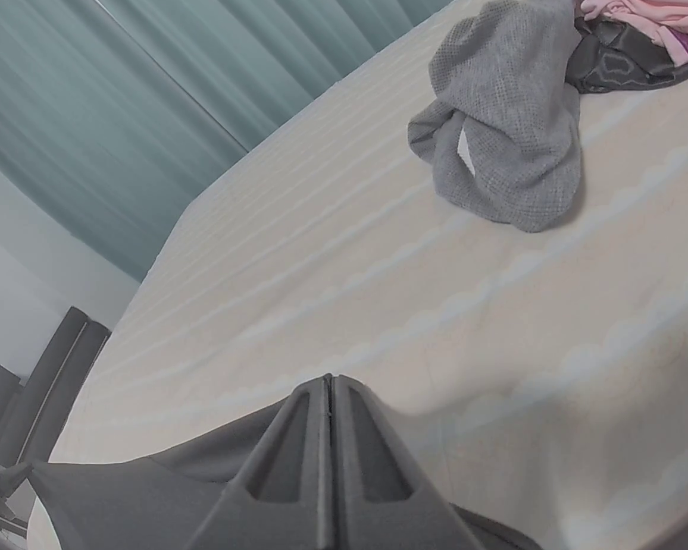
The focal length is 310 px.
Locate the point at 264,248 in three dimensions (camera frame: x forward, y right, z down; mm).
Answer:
(478, -126, -41)

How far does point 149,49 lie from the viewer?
40.20 inches

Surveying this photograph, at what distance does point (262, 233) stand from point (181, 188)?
1.422 meters

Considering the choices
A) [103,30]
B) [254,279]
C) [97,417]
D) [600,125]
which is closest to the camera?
[600,125]

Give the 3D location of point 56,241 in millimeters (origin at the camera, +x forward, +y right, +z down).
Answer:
(1773, -2184, -173)

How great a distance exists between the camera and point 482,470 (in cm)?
14.9

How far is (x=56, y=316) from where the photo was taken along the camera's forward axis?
1.693 metres

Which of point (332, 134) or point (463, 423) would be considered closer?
point (463, 423)

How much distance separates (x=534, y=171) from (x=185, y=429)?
42.7 cm

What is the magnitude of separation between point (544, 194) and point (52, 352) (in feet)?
8.318

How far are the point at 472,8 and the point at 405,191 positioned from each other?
65.7 centimetres

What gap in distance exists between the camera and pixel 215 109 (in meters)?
1.269

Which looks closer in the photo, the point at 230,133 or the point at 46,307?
the point at 230,133

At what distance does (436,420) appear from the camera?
18.1 cm

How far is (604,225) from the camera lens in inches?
6.70

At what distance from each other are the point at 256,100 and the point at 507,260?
4.620 feet

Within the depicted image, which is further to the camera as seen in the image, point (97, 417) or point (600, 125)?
point (97, 417)

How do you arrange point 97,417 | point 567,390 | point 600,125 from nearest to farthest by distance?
point 567,390, point 600,125, point 97,417

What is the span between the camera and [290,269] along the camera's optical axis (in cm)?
39.2

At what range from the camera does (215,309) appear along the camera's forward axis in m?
0.461

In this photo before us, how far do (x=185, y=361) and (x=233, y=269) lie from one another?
170 mm

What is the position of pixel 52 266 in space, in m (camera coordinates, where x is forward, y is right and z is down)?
(1.717, -2.147, 0.021)

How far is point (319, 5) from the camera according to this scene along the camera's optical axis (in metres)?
0.965
